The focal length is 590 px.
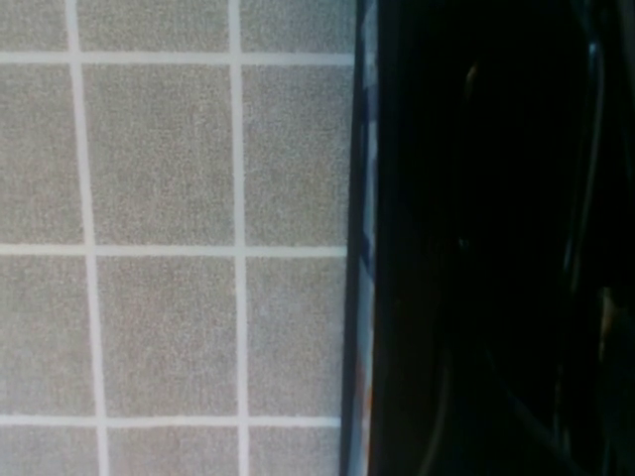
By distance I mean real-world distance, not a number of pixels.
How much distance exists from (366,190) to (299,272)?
28 millimetres

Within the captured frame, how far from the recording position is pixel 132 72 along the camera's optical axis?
149 mm

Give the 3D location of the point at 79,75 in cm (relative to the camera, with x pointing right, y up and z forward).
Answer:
(-5.7, 4.2, 14.9)

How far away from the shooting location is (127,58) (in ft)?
0.49

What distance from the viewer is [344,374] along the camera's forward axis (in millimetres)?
163

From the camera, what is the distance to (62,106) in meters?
0.15

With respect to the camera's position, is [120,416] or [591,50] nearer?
[591,50]

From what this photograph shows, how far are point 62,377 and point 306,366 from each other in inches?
2.62

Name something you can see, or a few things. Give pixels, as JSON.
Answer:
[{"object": "glasses", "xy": [467, 160]}]

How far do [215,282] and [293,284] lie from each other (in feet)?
0.07

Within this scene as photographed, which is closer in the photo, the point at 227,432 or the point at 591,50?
the point at 591,50

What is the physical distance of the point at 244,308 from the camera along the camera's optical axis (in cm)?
16.0

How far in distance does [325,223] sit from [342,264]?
0.01 m

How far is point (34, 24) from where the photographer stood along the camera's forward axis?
5.77 inches

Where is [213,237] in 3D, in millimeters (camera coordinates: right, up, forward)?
(-25, 2, 157)

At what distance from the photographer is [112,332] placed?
16.2cm

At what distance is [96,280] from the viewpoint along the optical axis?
6.25 inches
